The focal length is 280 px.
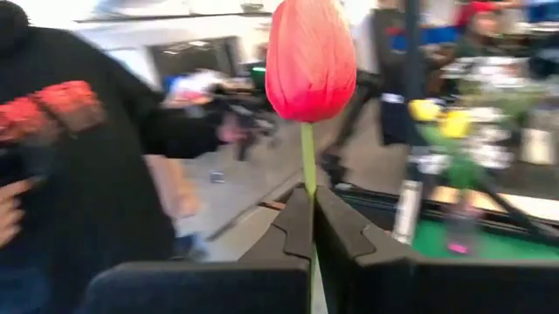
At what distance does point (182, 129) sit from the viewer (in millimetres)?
615

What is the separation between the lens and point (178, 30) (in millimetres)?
3668

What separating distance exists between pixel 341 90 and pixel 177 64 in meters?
3.937

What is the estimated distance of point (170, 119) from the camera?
2.029 ft

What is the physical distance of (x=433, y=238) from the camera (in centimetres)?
64.4

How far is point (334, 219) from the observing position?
77 millimetres

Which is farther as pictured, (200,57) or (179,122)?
(200,57)

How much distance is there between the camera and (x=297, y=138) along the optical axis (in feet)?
14.138

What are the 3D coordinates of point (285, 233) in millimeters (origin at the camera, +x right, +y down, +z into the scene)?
(2, 19, 70)

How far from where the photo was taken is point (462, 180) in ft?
1.725

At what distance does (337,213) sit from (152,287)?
2.25 inches

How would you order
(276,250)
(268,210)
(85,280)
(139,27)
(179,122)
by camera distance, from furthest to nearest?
(139,27) > (268,210) > (179,122) > (85,280) > (276,250)

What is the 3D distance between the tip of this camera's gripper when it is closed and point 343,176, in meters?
0.779

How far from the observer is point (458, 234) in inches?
22.28

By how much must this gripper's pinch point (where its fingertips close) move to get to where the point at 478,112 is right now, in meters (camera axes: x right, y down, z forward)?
(0.329, -0.091, 0.368)

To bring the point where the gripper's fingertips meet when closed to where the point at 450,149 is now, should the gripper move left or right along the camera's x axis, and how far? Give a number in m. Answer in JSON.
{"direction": "right", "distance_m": 0.293}

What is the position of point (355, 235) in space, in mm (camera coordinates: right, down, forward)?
(19, 20, 69)

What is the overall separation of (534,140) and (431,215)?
2436 mm

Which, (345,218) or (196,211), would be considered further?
(196,211)

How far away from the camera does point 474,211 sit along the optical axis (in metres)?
0.556

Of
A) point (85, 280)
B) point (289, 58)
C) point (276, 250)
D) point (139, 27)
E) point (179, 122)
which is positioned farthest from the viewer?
point (139, 27)

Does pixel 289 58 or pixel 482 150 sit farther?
pixel 482 150

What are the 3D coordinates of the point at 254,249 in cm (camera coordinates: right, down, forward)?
(-0.5, 2.1, 6.1)

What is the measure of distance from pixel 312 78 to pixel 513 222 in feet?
2.376

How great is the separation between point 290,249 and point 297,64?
0.198 ft

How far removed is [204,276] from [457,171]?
584mm

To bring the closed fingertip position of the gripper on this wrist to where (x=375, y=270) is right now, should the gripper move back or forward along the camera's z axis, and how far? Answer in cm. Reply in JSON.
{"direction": "back", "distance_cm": 5.9}
